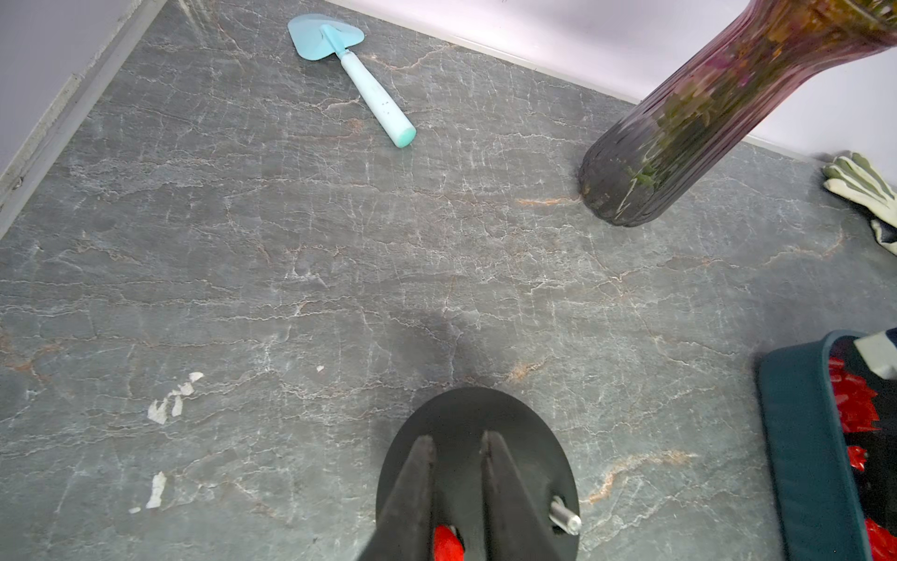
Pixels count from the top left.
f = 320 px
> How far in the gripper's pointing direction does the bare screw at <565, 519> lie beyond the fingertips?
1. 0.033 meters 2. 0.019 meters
2.
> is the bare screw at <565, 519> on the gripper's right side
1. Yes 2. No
1.
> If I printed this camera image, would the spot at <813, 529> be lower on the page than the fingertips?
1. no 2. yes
2.
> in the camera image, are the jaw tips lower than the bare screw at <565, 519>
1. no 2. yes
1.
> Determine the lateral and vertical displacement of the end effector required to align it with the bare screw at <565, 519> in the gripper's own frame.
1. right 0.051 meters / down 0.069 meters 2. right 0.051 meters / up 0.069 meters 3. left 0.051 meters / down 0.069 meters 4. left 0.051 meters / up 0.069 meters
1.
